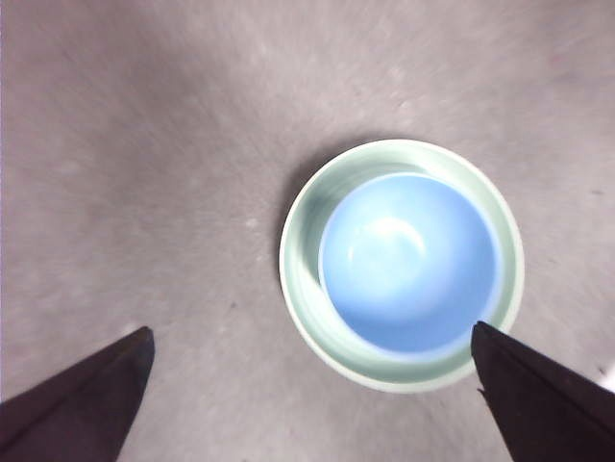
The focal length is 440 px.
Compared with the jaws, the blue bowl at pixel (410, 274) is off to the right.
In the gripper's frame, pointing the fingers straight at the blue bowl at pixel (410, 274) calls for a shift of 8.1 cm to the right and 9.4 cm down.
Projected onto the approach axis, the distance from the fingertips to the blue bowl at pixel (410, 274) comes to 23.1 cm.
